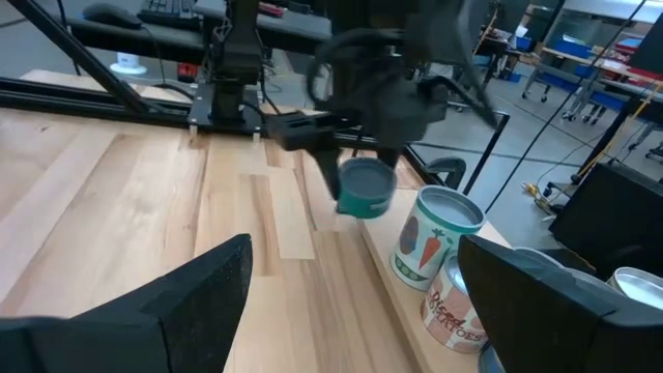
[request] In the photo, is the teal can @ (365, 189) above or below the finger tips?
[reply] above
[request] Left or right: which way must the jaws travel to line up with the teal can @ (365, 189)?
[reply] right
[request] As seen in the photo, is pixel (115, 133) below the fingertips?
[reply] no
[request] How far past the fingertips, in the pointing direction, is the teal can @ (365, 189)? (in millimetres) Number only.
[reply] 242
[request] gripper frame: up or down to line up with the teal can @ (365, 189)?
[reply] down
